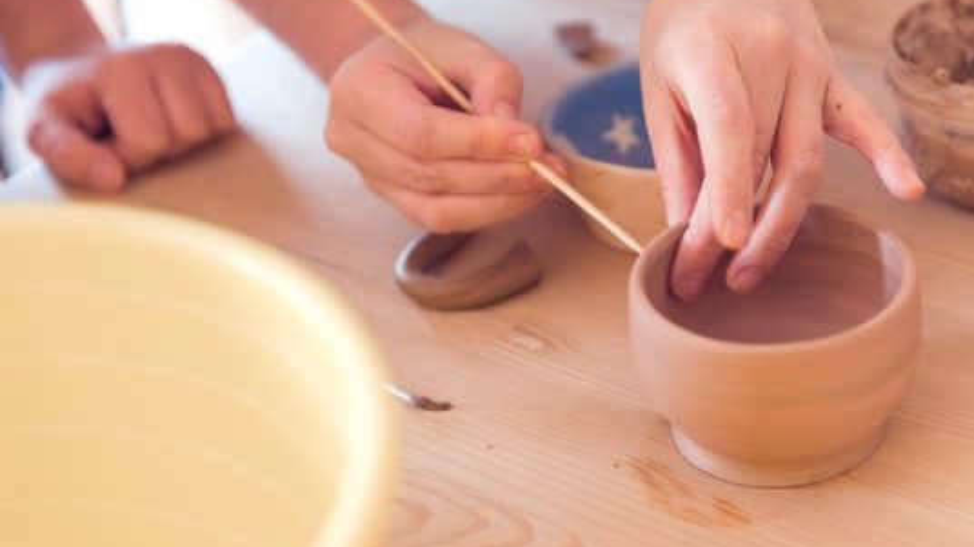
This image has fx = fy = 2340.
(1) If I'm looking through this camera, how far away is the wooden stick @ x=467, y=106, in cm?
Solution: 88.0 centimetres
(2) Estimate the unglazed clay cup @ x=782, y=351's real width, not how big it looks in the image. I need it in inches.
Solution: 3.6 inches
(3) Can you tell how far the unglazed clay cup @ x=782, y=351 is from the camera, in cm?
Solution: 71.1 centimetres
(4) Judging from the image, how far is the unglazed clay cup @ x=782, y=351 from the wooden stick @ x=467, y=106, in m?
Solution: 0.217 metres
